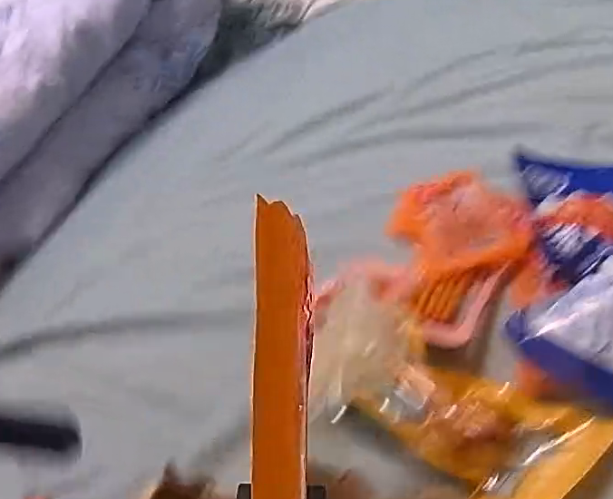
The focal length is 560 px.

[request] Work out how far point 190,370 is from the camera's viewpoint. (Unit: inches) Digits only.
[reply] 14.4
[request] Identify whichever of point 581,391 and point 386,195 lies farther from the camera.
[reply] point 386,195
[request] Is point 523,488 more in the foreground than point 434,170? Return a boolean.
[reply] true
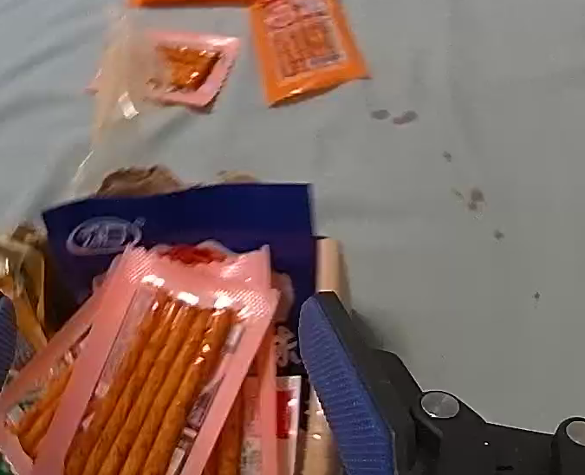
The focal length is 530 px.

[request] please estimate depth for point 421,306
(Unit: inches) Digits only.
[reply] 9.8
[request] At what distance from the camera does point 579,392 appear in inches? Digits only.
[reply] 8.4
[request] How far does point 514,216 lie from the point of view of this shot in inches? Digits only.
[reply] 10.2
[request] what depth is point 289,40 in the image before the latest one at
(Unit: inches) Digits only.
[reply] 39.9
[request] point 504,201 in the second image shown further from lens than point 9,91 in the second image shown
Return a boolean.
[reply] false
